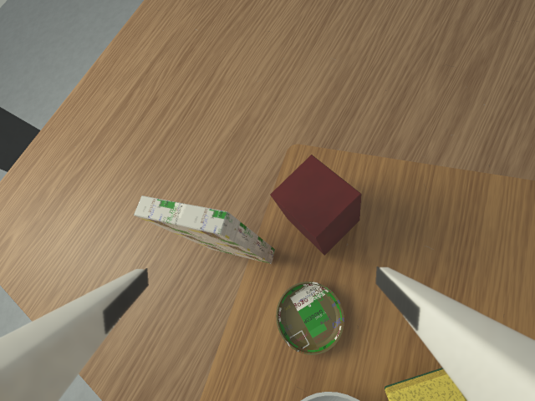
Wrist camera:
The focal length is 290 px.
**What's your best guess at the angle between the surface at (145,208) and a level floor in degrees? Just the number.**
0

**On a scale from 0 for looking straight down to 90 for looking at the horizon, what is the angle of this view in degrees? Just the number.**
26

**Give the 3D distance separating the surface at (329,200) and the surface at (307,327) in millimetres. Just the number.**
152

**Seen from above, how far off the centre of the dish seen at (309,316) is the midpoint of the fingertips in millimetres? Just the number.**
22

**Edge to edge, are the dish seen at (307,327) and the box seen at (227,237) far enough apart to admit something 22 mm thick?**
Yes

